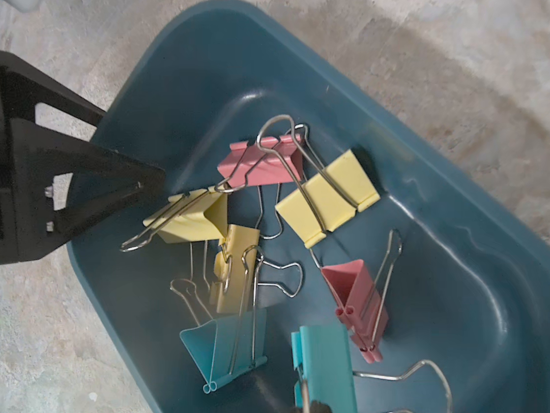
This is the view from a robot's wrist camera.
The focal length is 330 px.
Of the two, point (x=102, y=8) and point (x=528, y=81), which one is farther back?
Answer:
point (x=102, y=8)
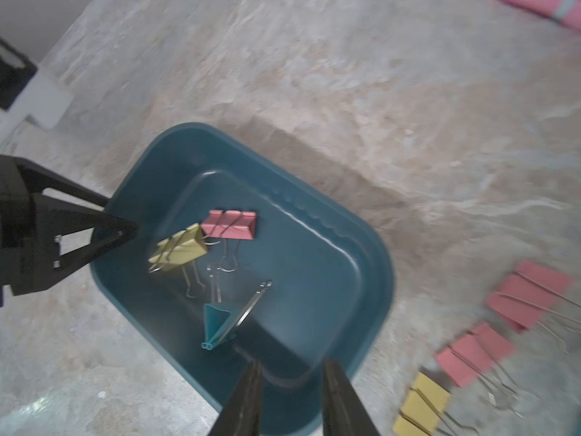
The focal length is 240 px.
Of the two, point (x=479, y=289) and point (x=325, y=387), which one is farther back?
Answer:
point (x=479, y=289)
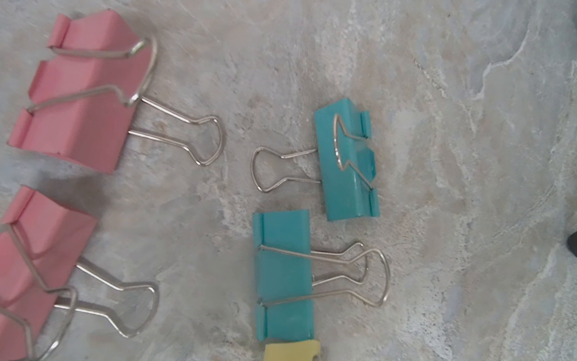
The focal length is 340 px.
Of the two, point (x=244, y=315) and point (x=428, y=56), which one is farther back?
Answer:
point (x=428, y=56)
